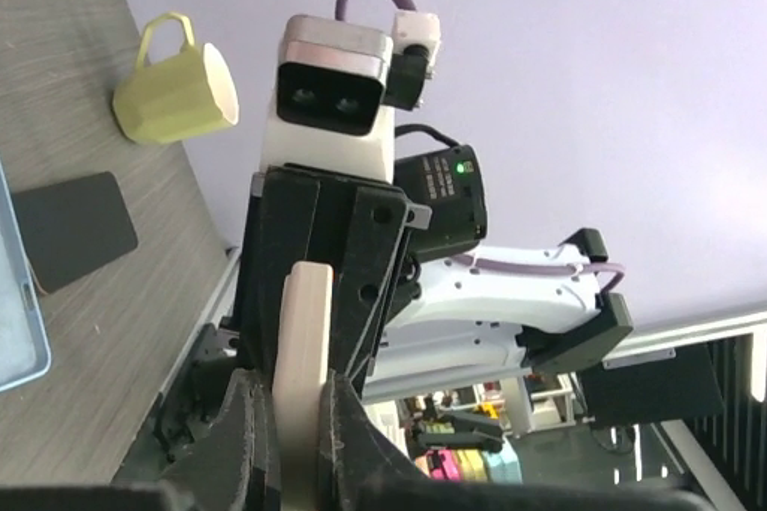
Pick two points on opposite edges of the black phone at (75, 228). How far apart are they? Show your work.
True span ≈ 7.6 cm
Opposite edges: (59, 182), (92, 273)
Span in pixels = √((92 - 59)² + (273 - 182)²) = 97 px
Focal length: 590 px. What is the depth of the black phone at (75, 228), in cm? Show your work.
Distance from the camera = focal length × true span / span in pixels = 590 × 7.6 / 97 = 46.2 cm
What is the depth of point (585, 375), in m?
1.064
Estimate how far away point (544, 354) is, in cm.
51.5
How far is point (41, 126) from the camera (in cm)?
47.0
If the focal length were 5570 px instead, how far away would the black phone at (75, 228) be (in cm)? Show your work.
Distance from the camera = focal length × true span / span in pixels = 5570 × 7.6 / 97 = 436.4 cm
